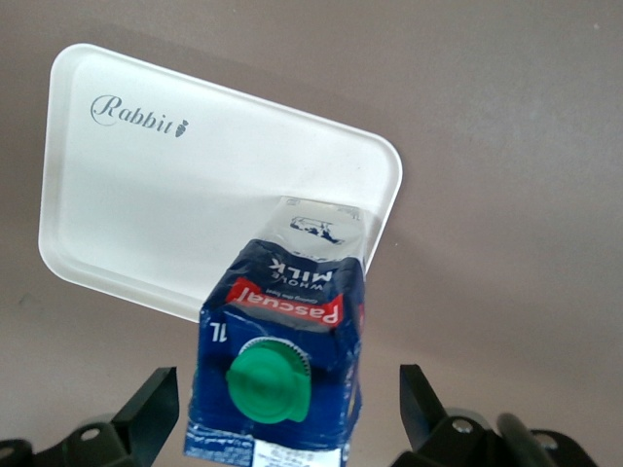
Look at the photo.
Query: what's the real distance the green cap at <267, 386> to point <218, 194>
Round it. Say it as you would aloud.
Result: twenty-three centimetres
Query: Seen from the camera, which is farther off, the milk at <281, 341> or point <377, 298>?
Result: point <377, 298>
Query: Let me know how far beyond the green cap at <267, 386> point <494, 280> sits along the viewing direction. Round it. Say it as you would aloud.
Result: twenty-one centimetres
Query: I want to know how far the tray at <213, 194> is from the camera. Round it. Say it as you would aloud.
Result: thirty-four centimetres
